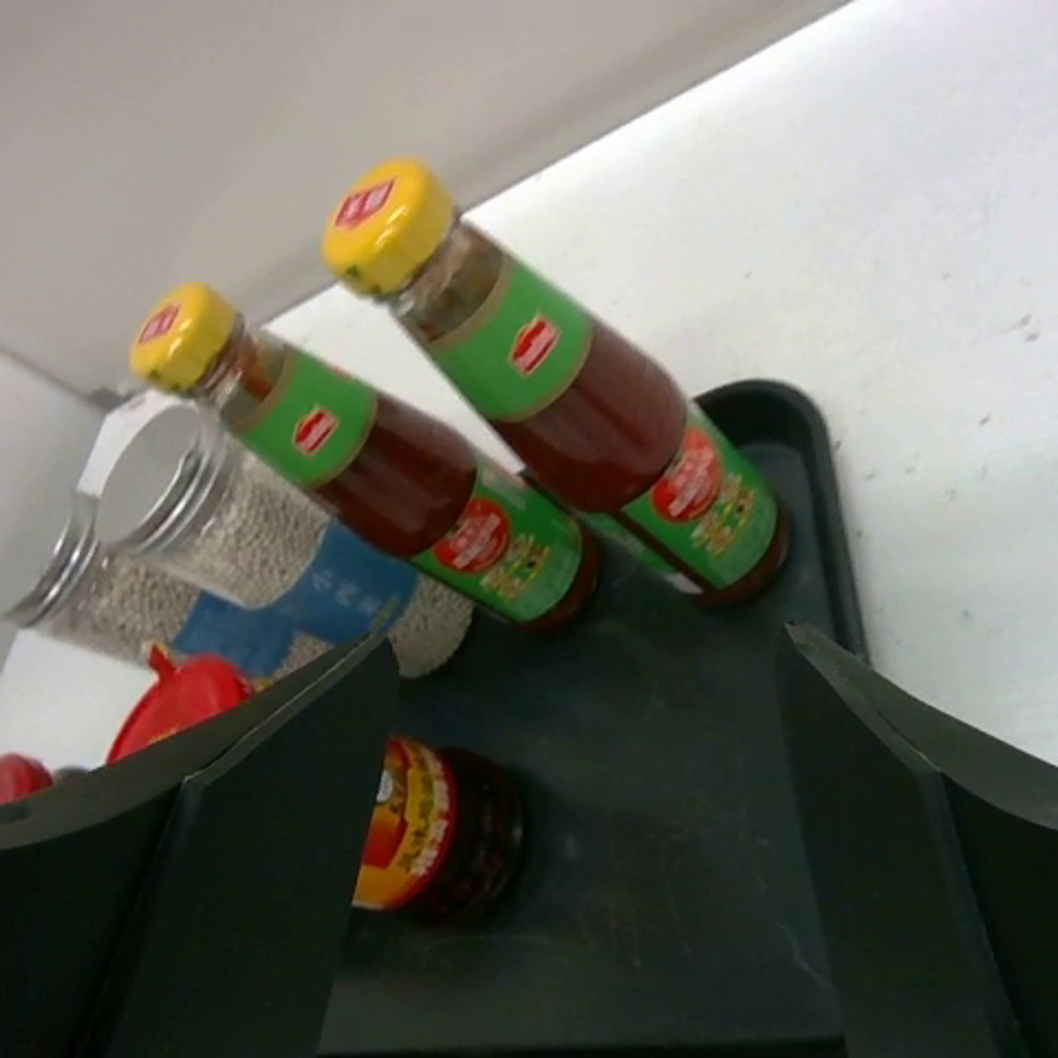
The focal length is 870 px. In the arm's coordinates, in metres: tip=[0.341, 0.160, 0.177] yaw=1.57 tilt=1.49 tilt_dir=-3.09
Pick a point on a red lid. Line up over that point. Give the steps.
Red lid: pixel (14, 776)
Going straight down, the gripper lands at: (896, 845)
Error right in the picture: about -0.254 m
Error up in the picture: about 0.032 m
Picture right, in the arm's axes = (cos(yaw), sin(yaw)) = (cos(1.57), sin(1.57)) = (0.001, 1.000)
Picture up, in the arm's axes = (-sin(yaw), cos(yaw)) = (-1.000, 0.001)
Move = error right * picture right + error up * picture up = -0.254 * (0.001, 1.000) + 0.032 * (-1.000, 0.001) = (-0.032, -0.254) m
Target = tip + move = (0.341, 0.160) + (-0.032, -0.254) = (0.309, -0.094) m
Length of the move = sqrt((-0.032)^2 + (-0.254)^2) = 0.256 m
Lined up to begin with (within 0.02 m)? 0.256 >= 0.02, so no
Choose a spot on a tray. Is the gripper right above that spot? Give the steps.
Tray: pixel (655, 926)
Going straight down, the gripper lands at: (896, 845)
Error right in the picture: about -0.084 m
Error up in the picture: about -0.014 m
Picture right, in the arm's axes = (cos(yaw), sin(yaw)) = (cos(1.57), sin(1.57)) = (0.001, 1.000)
Picture up, in the arm's axes = (-sin(yaw), cos(yaw)) = (-1.000, 0.001)
Move = error right * picture right + error up * picture up = -0.084 * (0.001, 1.000) + (-0.014) * (-1.000, 0.001) = (0.014, -0.084) m
Target = tip + move = (0.341, 0.160) + (0.014, -0.084) = (0.355, 0.076) m
Length of the move = sqrt(0.014^2 + (-0.084)^2) = 0.085 m
Lined up (within 0.02 m)? 0.085 >= 0.02, so no
